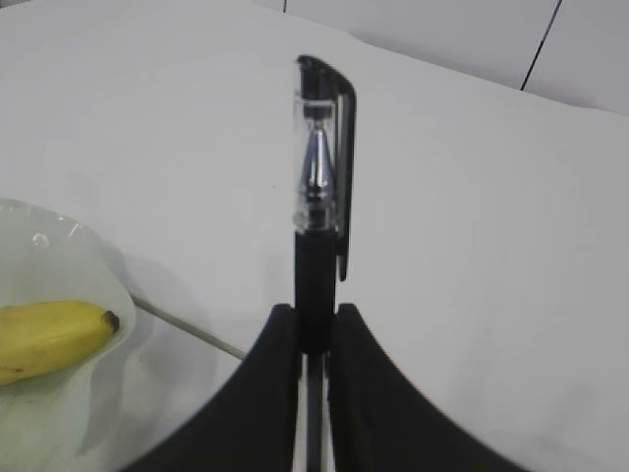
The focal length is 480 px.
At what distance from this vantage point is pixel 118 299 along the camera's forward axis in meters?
0.27

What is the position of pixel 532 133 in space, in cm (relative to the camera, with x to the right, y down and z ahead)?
(26.2, -10.1, 58.9)

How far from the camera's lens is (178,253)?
1.212 ft

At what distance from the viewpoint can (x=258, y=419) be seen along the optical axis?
71 mm

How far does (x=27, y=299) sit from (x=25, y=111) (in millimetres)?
272

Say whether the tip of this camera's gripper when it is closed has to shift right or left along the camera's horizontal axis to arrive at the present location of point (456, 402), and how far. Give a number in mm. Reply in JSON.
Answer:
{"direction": "right", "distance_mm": 88}

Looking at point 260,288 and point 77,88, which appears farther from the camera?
point 77,88

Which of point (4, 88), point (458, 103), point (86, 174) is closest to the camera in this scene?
point (86, 174)

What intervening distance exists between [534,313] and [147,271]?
28.9cm

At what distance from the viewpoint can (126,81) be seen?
0.57m

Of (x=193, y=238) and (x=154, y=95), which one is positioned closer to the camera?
(x=193, y=238)

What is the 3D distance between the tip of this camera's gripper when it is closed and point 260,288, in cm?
23.5

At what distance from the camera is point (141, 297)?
33.4cm

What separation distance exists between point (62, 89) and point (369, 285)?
16.12 inches

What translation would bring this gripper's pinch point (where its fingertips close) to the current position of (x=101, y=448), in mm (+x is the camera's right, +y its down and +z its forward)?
(-111, 96, 133)

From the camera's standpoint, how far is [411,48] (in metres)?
0.74

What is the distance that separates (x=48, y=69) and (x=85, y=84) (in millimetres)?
57

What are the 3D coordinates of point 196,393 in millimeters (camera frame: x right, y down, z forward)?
(-70, 103, 284)

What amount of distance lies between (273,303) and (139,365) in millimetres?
96

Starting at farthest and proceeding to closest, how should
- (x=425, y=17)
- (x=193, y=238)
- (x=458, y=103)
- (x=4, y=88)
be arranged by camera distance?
(x=425, y=17)
(x=458, y=103)
(x=4, y=88)
(x=193, y=238)

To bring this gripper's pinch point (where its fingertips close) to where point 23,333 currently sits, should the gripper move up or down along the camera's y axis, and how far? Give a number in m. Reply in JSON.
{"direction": "down", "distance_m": 0.033}

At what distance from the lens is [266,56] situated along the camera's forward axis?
672mm

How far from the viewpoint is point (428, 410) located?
0.07 m

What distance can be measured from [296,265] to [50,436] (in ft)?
0.65

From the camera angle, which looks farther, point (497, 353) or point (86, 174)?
point (86, 174)

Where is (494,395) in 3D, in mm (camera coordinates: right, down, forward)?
(113, 113, 308)

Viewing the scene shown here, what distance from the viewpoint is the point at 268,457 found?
0.06 meters
